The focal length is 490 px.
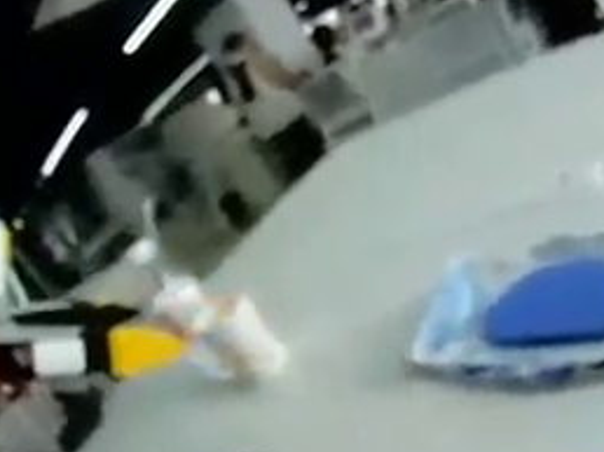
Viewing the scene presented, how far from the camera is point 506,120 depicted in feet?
2.242

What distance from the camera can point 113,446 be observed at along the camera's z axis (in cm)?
58.8

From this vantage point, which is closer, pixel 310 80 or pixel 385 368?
pixel 385 368

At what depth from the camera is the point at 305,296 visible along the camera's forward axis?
1.956ft

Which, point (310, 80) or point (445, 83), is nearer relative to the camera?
point (445, 83)

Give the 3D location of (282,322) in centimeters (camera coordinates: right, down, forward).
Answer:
(-2.5, 11.2, 57.7)

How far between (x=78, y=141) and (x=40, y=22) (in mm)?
2011

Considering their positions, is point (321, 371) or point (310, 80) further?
point (310, 80)

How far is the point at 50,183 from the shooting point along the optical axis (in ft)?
15.823

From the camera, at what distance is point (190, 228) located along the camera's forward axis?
195.03 inches

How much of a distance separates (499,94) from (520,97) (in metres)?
0.079

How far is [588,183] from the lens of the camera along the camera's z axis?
40.4 centimetres

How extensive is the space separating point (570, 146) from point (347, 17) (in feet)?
11.251

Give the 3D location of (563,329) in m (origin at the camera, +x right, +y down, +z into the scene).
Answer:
(0.158, 0.062, 0.267)

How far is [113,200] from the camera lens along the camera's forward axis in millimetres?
5000

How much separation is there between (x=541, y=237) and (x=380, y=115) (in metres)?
0.934

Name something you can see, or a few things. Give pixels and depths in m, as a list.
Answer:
- cup (246, 338): 0.465 m
- blue packet (556, 305): 0.288 m

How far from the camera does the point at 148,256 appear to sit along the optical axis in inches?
20.23
